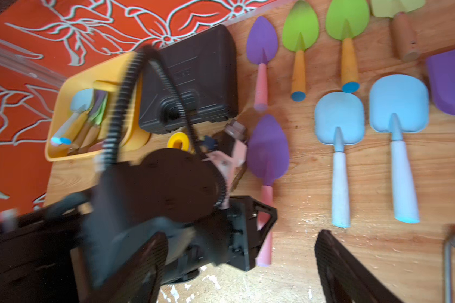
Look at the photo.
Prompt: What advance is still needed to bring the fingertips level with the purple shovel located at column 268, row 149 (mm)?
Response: About 238 millimetres.

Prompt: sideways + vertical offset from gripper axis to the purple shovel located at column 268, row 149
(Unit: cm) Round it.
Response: To center the purple shovel located at column 268, row 149 on the tool axis, the gripper moves 5 centimetres to the right and 9 centimetres down.

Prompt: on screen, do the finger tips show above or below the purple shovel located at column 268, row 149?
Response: The finger tips appear below the purple shovel located at column 268, row 149 in the photo.

